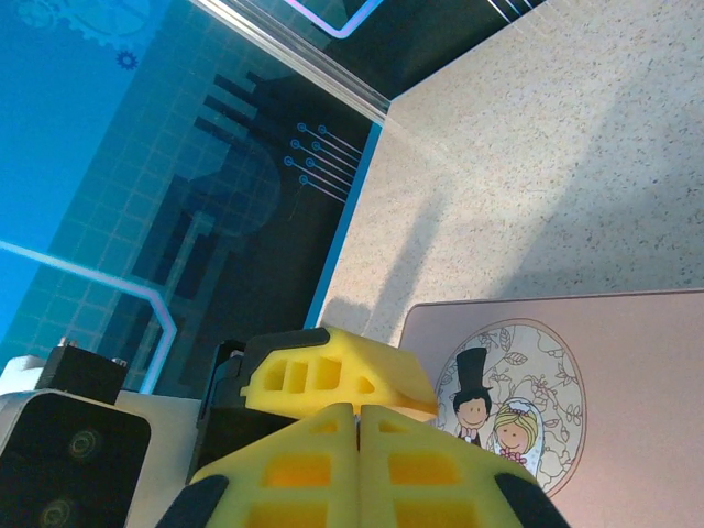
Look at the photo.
The photo places the spot at (111, 288) at a depth of 25.7 inches.
Seen from the camera, of the spot at (469, 363) and the spot at (265, 210) the further one is the spot at (265, 210).
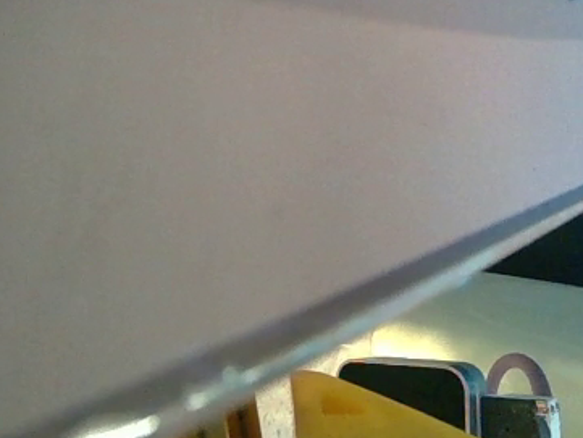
The photo places the spot at (120, 228) at a depth of 2.4 inches.
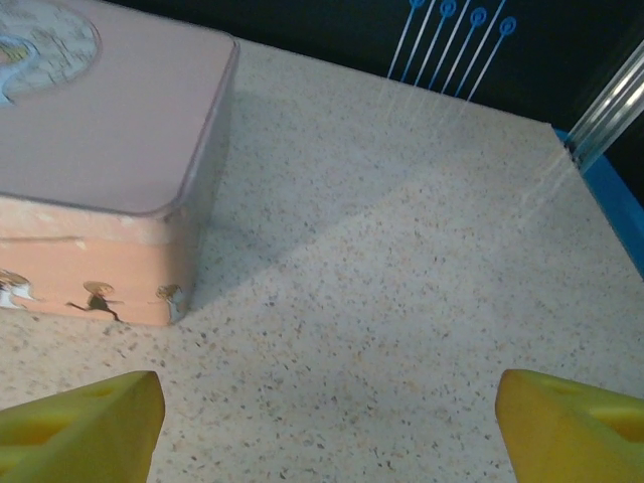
The photo places the spot at (322, 454) at a depth of 7.4 inches.
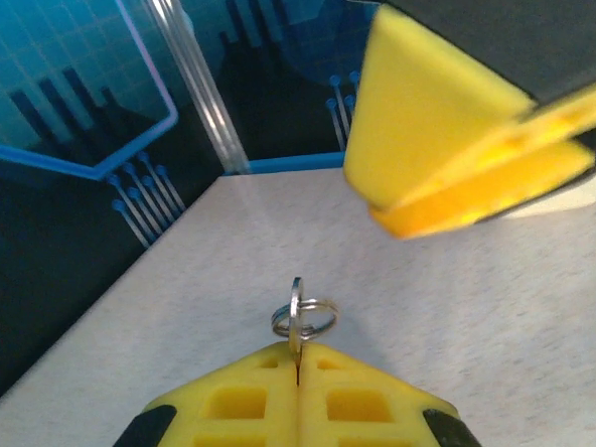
The photo places the spot at (180, 287) at a depth of 21.6 inches.
